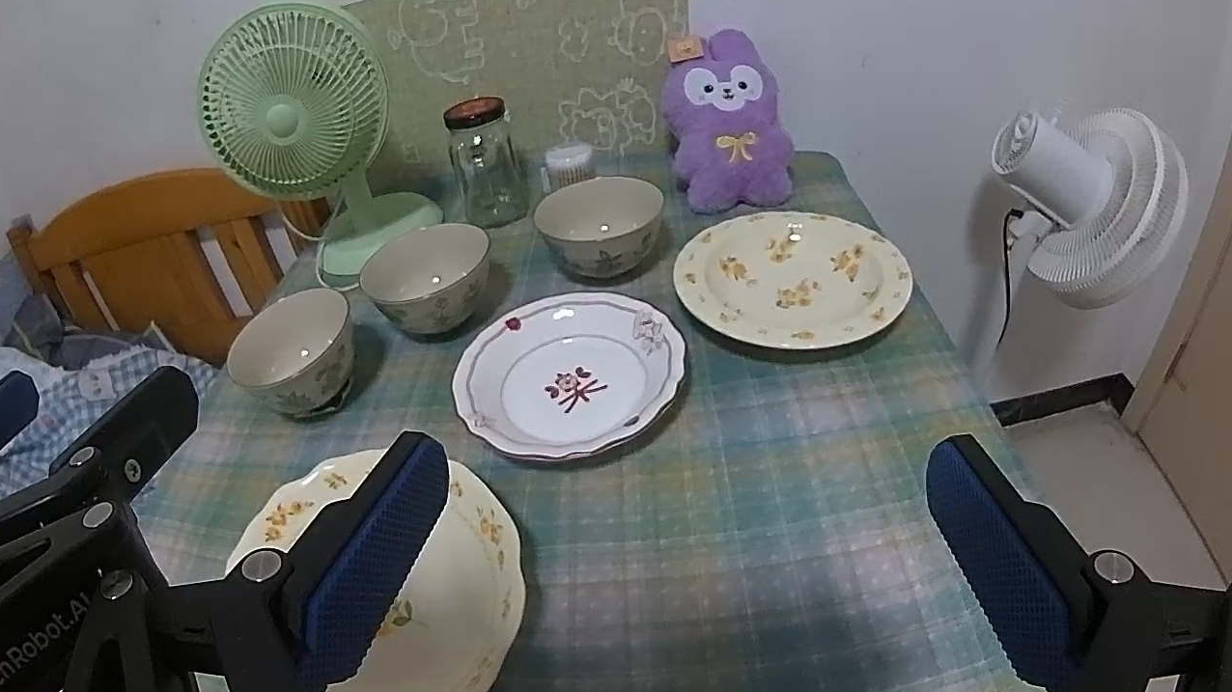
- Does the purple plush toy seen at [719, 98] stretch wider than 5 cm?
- Yes.
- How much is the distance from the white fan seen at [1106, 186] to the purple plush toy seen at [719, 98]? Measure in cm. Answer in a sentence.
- The distance of the white fan seen at [1106, 186] from the purple plush toy seen at [719, 98] is about 51.1 cm.
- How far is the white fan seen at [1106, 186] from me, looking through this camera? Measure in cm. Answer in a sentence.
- Looking through the camera, the white fan seen at [1106, 186] is about 62.4 cm away.
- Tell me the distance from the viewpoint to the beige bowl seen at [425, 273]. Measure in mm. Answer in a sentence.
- Looking through the camera, the beige bowl seen at [425, 273] is about 531 mm away.
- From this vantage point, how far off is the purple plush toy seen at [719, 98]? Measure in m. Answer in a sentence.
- In this image, the depth of the purple plush toy seen at [719, 98] is roughly 0.644 m.
